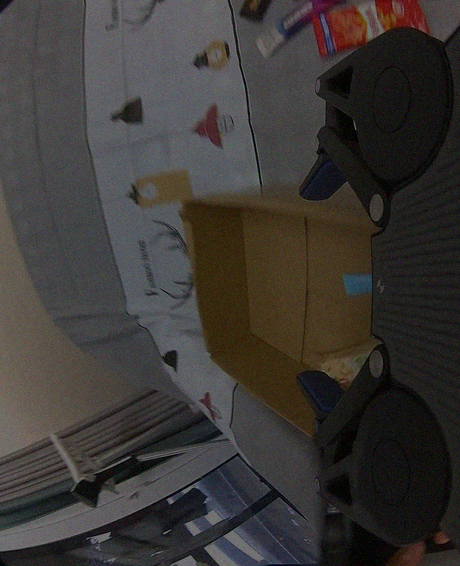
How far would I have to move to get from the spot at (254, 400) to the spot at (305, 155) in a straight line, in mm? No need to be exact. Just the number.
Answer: 377
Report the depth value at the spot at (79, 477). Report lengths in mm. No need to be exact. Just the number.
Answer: 507
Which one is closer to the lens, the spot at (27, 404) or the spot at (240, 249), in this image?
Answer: spot at (240, 249)
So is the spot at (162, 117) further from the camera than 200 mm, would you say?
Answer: yep
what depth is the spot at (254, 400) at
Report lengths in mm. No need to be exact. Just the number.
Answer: 400
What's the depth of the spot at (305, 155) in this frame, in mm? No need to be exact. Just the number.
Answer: 318
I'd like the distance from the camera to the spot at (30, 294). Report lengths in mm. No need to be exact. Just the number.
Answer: 613
